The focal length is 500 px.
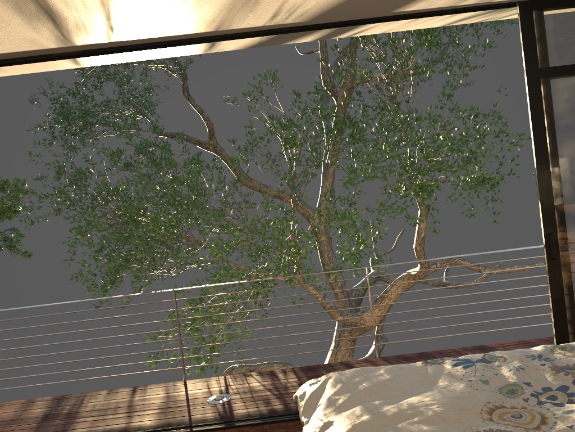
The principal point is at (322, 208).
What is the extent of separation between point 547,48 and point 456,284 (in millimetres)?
11215

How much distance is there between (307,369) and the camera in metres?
4.09

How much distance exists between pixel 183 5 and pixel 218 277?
549 centimetres

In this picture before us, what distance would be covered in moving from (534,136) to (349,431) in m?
2.29

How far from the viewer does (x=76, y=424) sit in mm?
3510

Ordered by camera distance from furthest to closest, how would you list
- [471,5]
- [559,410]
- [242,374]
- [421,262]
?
[421,262] > [242,374] > [471,5] > [559,410]

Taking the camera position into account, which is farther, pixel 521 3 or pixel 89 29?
pixel 521 3

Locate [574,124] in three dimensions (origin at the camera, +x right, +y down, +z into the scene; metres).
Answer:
(1.61, -0.54, 3.16)

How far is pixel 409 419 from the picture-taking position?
1696mm

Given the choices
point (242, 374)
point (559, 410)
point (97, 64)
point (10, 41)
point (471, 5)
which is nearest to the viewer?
point (559, 410)

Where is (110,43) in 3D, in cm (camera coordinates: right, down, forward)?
(-128, -100, 301)

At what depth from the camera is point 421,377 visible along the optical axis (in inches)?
83.2

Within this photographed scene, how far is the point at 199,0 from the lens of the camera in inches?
89.4

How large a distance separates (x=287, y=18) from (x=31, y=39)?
4.57 ft

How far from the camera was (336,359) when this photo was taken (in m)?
11.8

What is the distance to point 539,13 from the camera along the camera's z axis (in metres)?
3.15

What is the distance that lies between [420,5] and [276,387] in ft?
9.32

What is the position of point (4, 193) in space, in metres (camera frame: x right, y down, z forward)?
(-13.35, -0.64, 20.87)

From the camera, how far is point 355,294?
40.7 ft

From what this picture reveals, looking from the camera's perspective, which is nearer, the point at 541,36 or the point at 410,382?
the point at 410,382

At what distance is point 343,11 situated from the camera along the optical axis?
2857 mm

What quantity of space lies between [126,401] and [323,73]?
28.3ft

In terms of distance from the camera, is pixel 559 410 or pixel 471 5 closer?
pixel 559 410
